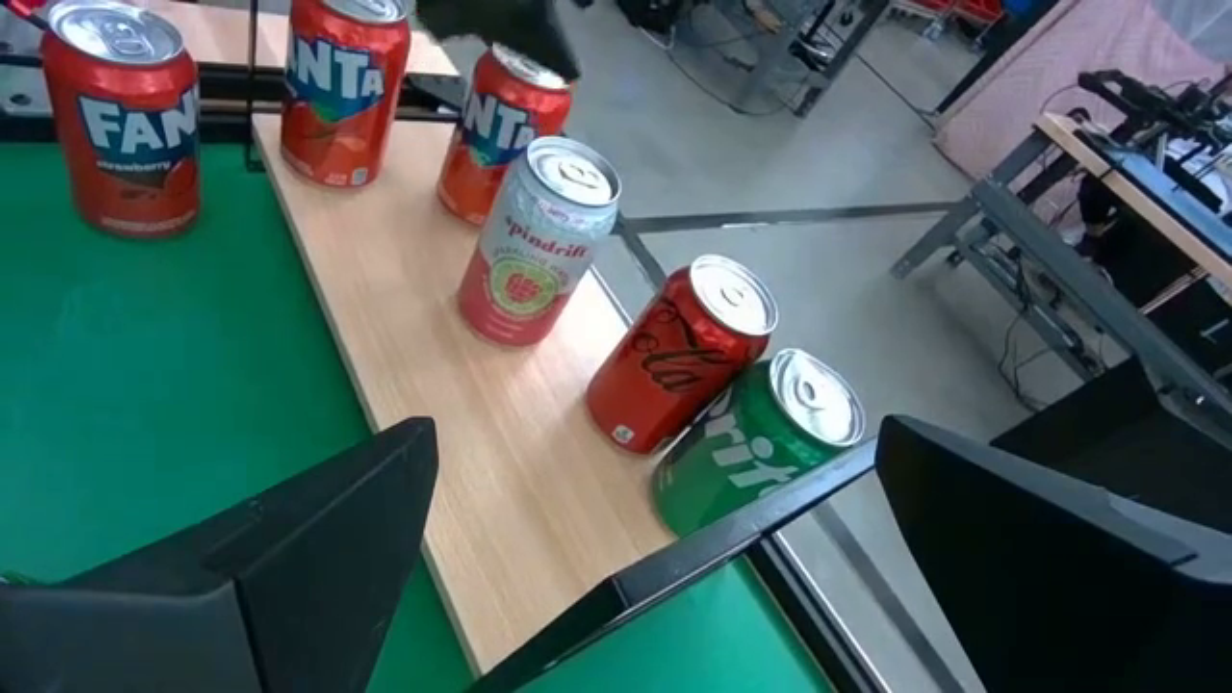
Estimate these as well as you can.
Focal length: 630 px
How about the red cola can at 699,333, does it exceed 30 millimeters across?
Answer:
yes
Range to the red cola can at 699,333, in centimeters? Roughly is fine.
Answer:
32 centimeters
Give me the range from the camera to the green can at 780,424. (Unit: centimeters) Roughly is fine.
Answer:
29 centimeters
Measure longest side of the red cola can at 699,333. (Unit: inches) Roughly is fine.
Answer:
5 inches
